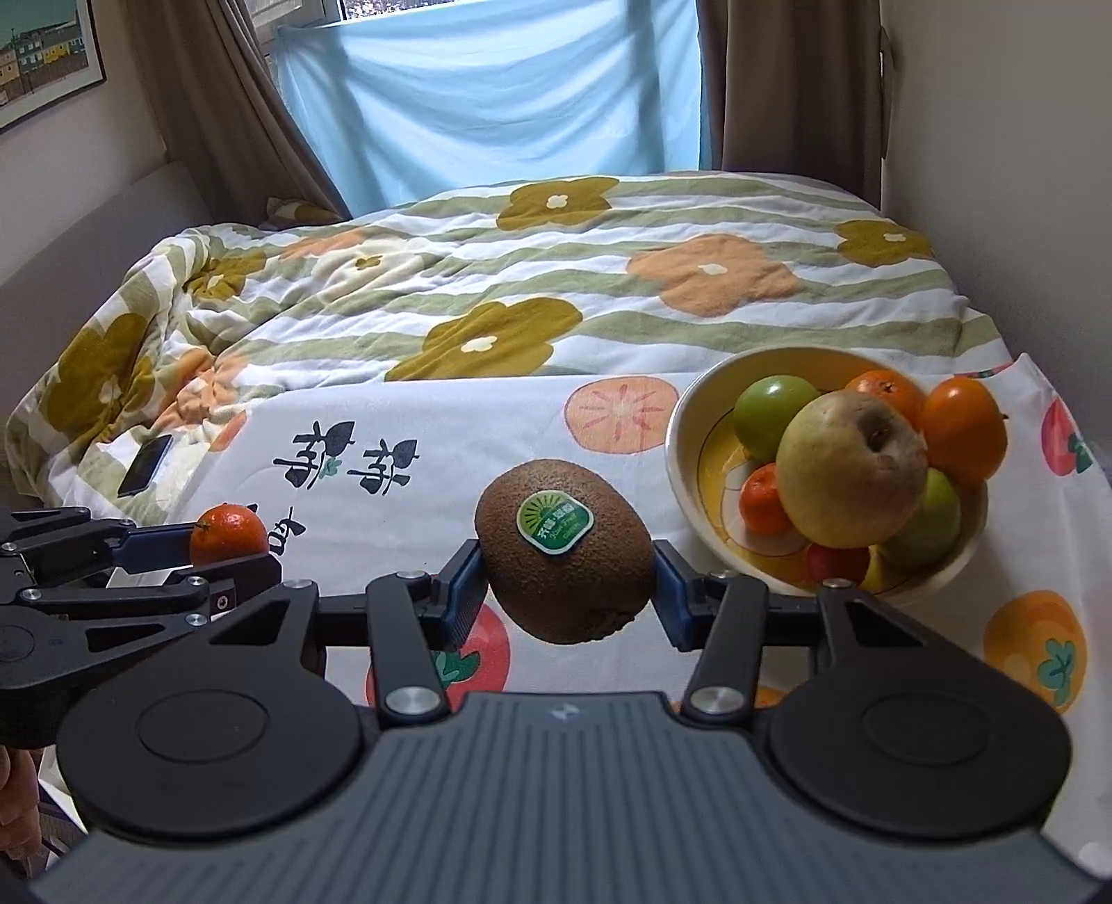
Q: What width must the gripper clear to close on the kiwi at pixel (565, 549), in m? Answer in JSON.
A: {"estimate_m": 0.041}
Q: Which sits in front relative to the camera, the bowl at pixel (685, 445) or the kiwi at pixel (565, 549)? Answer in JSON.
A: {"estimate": "kiwi"}
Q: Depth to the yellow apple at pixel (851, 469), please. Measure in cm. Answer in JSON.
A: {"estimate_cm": 18.6}
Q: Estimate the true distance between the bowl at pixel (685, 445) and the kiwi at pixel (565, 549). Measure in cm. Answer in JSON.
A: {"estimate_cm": 19.1}
